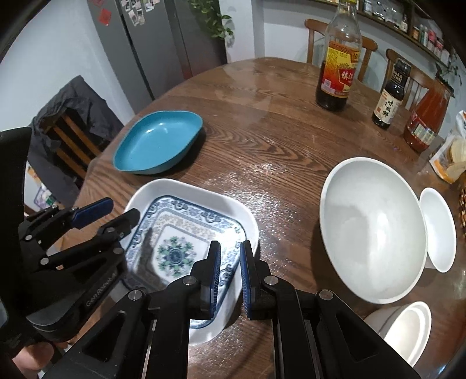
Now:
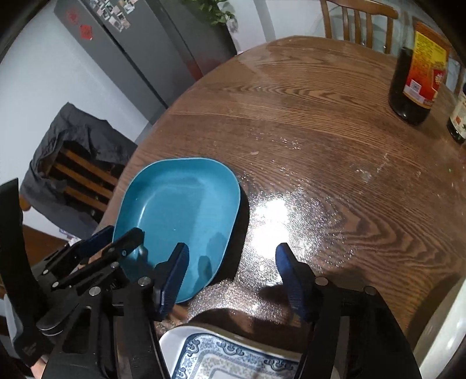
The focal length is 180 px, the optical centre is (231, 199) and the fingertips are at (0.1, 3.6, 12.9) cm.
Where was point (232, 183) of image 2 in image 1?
[199, 122]
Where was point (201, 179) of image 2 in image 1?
[180, 123]
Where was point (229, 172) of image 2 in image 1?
[199, 118]
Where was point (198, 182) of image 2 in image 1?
[178, 124]
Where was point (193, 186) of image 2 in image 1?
[174, 126]
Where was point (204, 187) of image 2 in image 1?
[181, 127]
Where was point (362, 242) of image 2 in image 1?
[270, 155]
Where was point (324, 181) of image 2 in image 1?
[253, 129]
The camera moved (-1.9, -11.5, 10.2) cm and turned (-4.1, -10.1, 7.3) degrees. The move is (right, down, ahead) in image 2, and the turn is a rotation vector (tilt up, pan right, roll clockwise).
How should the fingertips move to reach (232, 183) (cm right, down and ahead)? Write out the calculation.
Match in image 1: (199, 122)
Lens distortion: too large to triangulate
Depth by eye ≈ 14.3 cm
Right of the camera = (x − centre x) × depth / focal length = (232 − 231) × 14.3 / 180 = 0.1 cm
Down from the camera = (y − centre y) × depth / focal length = (183 − 199) × 14.3 / 180 = -1.3 cm
From the fingertips = (right, down, depth) − fingertips = (0.1, -1.3, 14.3) − (0.1, 3.6, 12.9) = (0.0, -4.9, 1.4) cm
Between the fingers? no
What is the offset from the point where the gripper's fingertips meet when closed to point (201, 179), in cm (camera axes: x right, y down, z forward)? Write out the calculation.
Match in image 1: (180, 123)
Lens distortion: too large to triangulate
Depth by eye ≈ 16.6 cm
Right of the camera = (x − centre x) × depth / focal length = (201 − 231) × 16.6 / 180 = -2.8 cm
Down from the camera = (y − centre y) × depth / focal length = (179 − 199) × 16.6 / 180 = -1.8 cm
From the fingertips = (right, down, depth) − fingertips = (-2.8, -1.8, 16.6) − (0.1, 3.6, 12.9) = (-2.9, -5.4, 3.7) cm
Between the fingers? no
